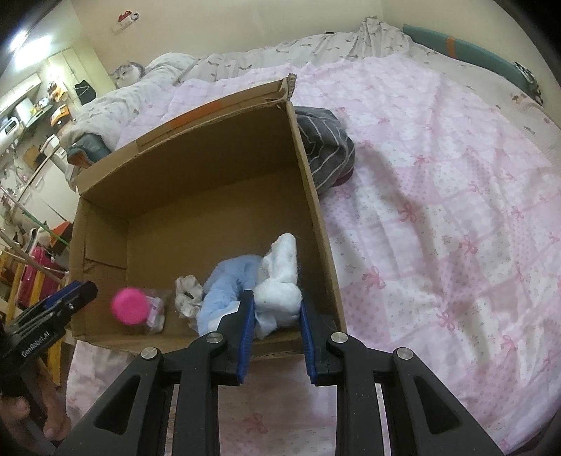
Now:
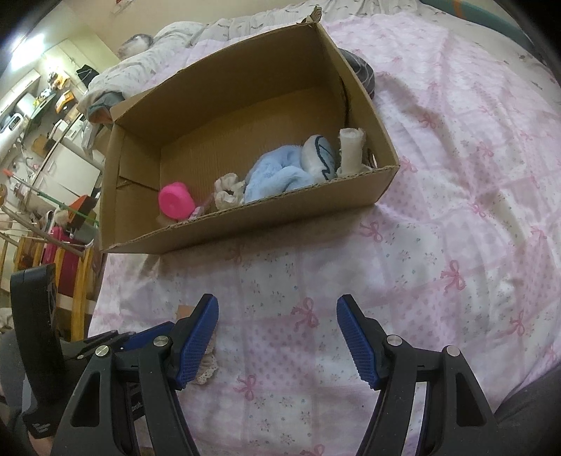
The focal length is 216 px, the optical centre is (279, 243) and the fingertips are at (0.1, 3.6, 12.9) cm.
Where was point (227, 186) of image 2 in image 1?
[186, 288]
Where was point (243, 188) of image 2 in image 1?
[201, 298]
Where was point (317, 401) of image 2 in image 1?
out of view
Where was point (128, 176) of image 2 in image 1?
[94, 257]
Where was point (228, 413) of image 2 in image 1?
out of view
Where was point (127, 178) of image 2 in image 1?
[93, 259]
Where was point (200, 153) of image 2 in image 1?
[164, 237]
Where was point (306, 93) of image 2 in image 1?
[275, 178]
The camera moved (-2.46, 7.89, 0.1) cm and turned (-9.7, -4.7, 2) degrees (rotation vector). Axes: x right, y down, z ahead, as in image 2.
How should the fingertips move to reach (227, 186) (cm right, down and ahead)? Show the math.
Match in image 1: (186, 288)
Lens distortion: too large to triangulate
Depth by eye: about 23.2 cm
Right of the camera: about -5.8 cm
Down from the camera: about -6.4 cm
Offset = (right, down, depth) - fingertips = (-5.8, -6.4, 23.2) - (0.1, 3.6, 12.9) = (-5.9, -10.0, 10.3) cm
Between the fingers? no
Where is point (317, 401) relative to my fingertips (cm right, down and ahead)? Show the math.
Match in image 1: out of view, so can't triangulate
Depth by eye: about 13.6 cm
Right of the camera: about 3.0 cm
Down from the camera: about 12.6 cm
Offset = (right, down, depth) - fingertips = (3.0, 12.6, 13.6) - (0.1, 3.6, 12.9) = (2.9, 9.0, 0.7) cm
Between the fingers? no
